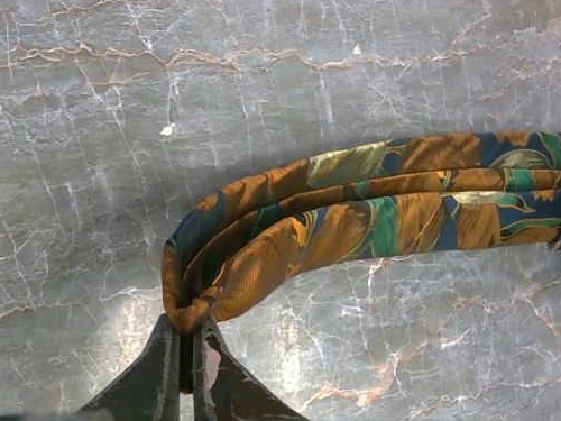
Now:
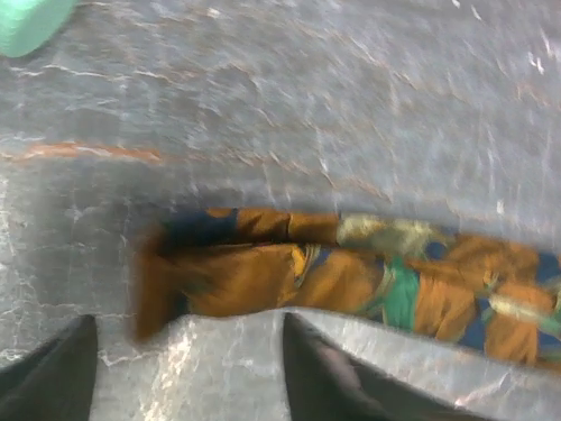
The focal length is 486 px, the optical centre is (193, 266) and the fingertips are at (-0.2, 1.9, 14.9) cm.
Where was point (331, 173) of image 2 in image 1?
[157, 50]
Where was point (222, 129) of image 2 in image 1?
[9, 26]
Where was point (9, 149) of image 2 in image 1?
out of view
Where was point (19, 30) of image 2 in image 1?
out of view
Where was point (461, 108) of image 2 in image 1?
out of view
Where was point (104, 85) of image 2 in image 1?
out of view
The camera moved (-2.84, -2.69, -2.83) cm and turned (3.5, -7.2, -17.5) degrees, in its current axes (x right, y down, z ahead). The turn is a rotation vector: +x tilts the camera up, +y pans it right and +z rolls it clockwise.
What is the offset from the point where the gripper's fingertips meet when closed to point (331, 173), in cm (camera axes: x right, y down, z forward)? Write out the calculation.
Same point in image 1: (157, 50)
Lens distortion: small
With the camera's turn undone = (157, 50) rotated by (-3.5, 7.2, 17.5) degrees = (278, 91)
Disparity in y = 91 − 173 = -82 px
Pixels from centre = 91 − 266 = -175 px
Depth = (focal length × move down − pixels from centre × move ahead) ÷ disparity = (486 × (-2.69) − (-175) × (-2.83)) ÷ (-82) = (-1307.34 − 495.25) ÷ (-82) = -1802.59 ÷ (-82) = 22.0 cm
Right of the camera = (x − centre x) × depth ÷ focal length = (331 − 193) × 22.0 ÷ 486 = 6.2 cm
Down from the camera = (y − centre y) × depth ÷ focal length = (173 − 266) × 22.0 ÷ 486 = -4.2 cm
From the fingertips = (right, down, depth) − fingertips = (6.2, -4.2, 22.0) − (-0.2, 1.9, 14.9) = (6.4, -6.1, 7.1) cm
If I closed now, would that point be between the fingertips? no
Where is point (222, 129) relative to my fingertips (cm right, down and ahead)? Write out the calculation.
Same point in image 1: (9, 26)
Lens distortion: small
With the camera's turn undone = (9, 26) rotated by (-3.5, 7.2, 17.5) degrees = (150, 35)
Disparity in y = 35 − 129 = -94 px
Pixels from centre = 35 − 266 = -231 px
Depth = (focal length × move down − pixels from centre × move ahead) ÷ disparity = (486 × (-2.69) − (-231) × (-2.83)) ÷ (-94) = (-1307.34 − 653.73) ÷ (-94) = -1961.07 ÷ (-94) = 20.9 cm
Right of the camera = (x − centre x) × depth ÷ focal length = (222 − 193) × 20.9 ÷ 486 = 1.2 cm
Down from the camera = (y − centre y) × depth ÷ focal length = (129 − 266) × 20.9 ÷ 486 = -5.9 cm
From the fingertips = (right, down, depth) − fingertips = (1.2, -5.9, 20.9) − (-0.2, 1.9, 14.9) = (1.4, -7.8, 6.0) cm
If I closed now, would that point be between the fingertips? no
